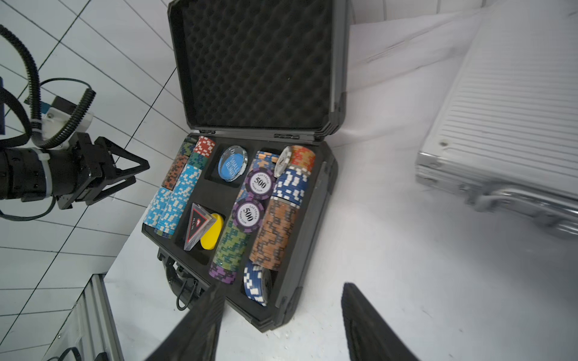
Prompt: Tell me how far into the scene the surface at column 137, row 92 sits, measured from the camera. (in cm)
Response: 46.2 cm.

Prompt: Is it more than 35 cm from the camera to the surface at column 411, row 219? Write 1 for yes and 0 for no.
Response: 0

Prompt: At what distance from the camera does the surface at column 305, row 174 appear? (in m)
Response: 0.240 m.

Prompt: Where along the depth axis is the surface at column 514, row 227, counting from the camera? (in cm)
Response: 18.0 cm.

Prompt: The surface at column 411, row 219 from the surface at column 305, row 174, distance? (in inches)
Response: 4.9 in.

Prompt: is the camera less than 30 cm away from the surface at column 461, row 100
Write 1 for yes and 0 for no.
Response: 1

